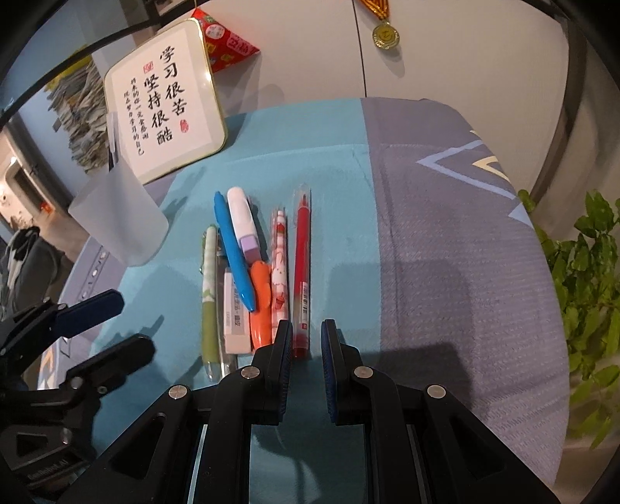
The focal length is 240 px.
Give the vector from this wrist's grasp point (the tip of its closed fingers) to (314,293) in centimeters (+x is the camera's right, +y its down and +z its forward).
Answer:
(0.3, -1.8, 2.3)

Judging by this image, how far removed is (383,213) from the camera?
177mm

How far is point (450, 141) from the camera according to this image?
0.218 meters

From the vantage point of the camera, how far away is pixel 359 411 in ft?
0.218

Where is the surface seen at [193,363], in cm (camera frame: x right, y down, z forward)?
(-7.8, 6.7, 13.9)

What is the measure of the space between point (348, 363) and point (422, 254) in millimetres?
102

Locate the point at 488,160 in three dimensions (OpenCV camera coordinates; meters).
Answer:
(0.201, -0.117, 0.192)

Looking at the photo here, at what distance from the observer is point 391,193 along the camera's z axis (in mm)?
187

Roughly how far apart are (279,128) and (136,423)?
0.347m

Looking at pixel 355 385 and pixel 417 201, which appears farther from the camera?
pixel 417 201

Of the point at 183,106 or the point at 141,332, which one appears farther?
the point at 183,106

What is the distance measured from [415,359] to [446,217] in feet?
0.372

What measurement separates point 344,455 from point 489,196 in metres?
0.231

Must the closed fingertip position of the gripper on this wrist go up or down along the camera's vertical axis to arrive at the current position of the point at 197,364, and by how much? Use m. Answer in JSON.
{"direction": "down", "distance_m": 0.030}

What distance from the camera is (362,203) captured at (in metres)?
0.186

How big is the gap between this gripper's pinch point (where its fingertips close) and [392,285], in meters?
0.059

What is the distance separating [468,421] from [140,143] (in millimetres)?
443

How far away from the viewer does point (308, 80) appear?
44.3cm

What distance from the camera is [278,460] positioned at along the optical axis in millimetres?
98

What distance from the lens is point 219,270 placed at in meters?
0.170

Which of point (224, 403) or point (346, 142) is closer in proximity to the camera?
point (224, 403)

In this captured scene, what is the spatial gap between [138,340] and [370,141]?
0.897 feet

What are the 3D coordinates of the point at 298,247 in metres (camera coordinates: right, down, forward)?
(-0.007, -0.012, 0.167)

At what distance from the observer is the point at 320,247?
17.1 cm

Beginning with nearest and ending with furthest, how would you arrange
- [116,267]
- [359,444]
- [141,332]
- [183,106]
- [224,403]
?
[224,403] → [359,444] → [141,332] → [116,267] → [183,106]

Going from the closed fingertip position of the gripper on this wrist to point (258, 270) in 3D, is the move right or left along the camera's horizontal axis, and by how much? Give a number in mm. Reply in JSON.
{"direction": "left", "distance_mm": 34}

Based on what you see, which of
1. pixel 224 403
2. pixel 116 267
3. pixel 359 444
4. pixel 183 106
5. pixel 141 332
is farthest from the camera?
pixel 183 106
